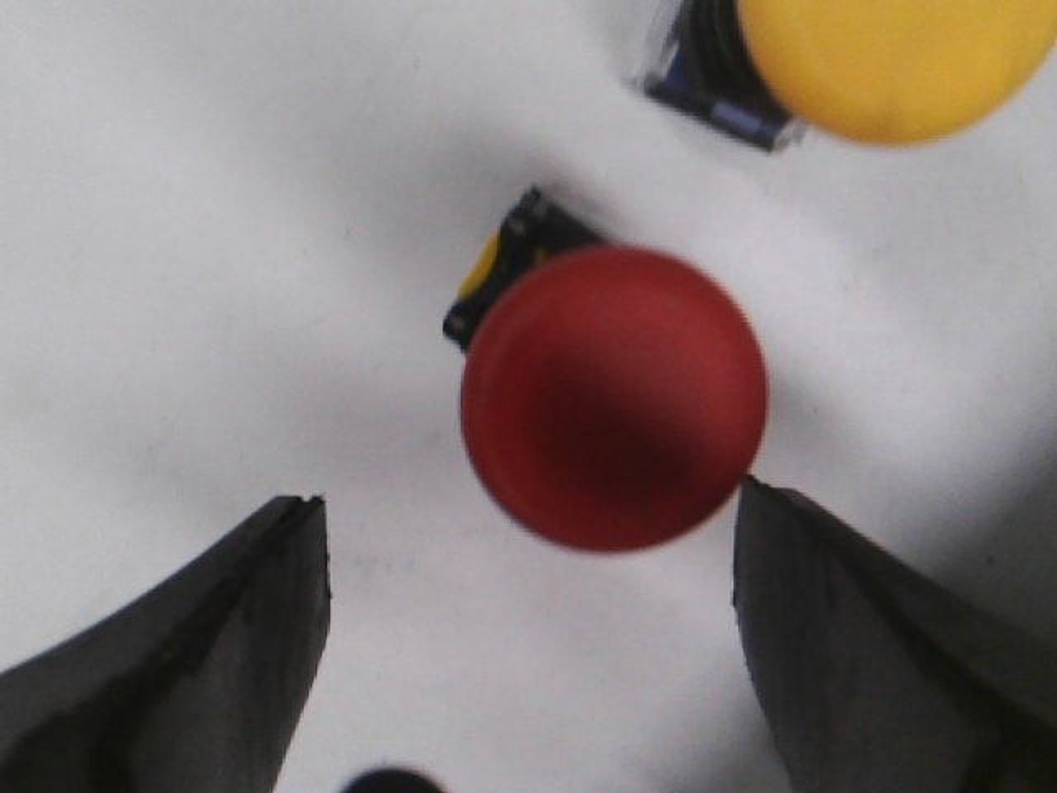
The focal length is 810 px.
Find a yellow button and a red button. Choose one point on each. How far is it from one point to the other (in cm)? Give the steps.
Yellow button: pixel (871, 70), depth ≈ 9.1 cm
Red button: pixel (615, 380), depth ≈ 9.8 cm
Difference in the image plane ≈ 4.5 cm
Depth difference = 9.8 − 9.1 = 0.7 cm
Distance = √(difference in the image plane² + depth difference²) = √(4.5² + 0.7²) = 4.6 cm
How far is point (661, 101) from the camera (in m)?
0.149
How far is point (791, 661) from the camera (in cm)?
10.3
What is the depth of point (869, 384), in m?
0.181
